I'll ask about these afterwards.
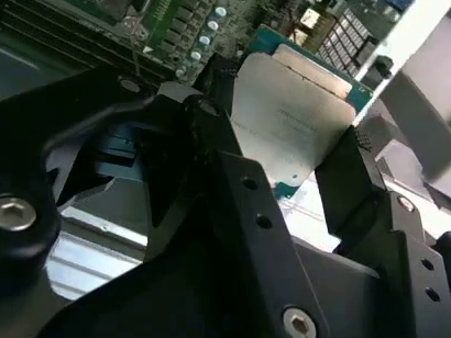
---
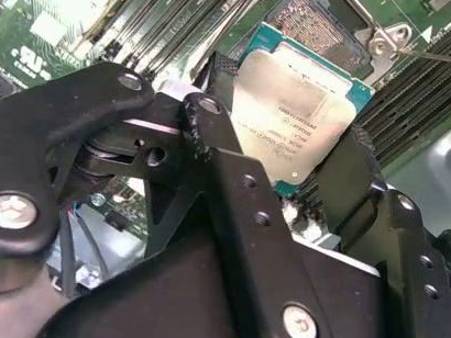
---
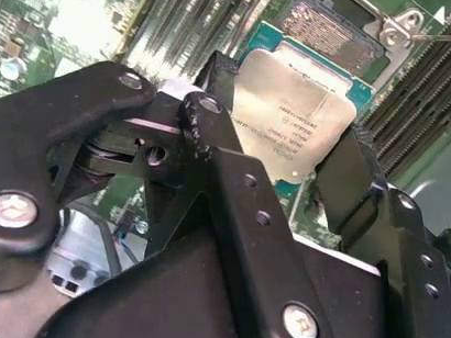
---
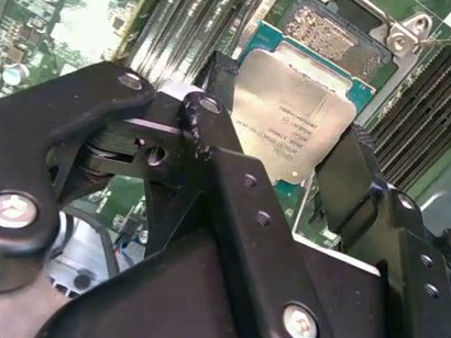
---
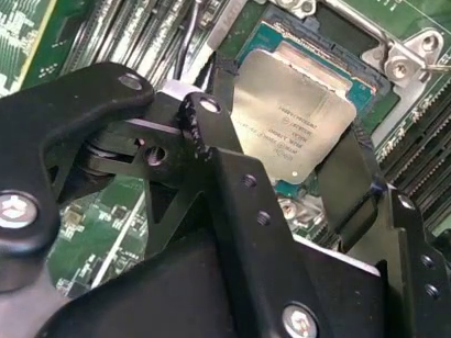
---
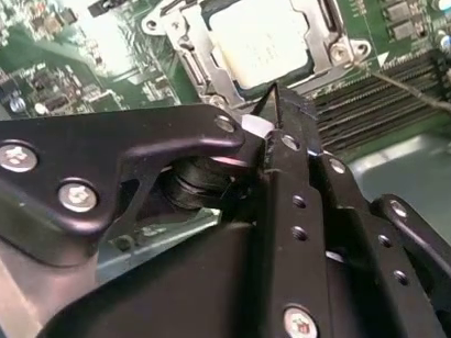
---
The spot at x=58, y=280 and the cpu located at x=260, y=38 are 17.0 cm apart.
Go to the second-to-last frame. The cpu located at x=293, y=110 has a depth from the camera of 14.7 cm.
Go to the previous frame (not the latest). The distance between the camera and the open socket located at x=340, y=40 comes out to 14.6 cm.
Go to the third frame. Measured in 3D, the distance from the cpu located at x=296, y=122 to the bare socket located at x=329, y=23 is 7.5 cm.
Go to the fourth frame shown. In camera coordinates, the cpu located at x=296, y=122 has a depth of 14.9 cm.
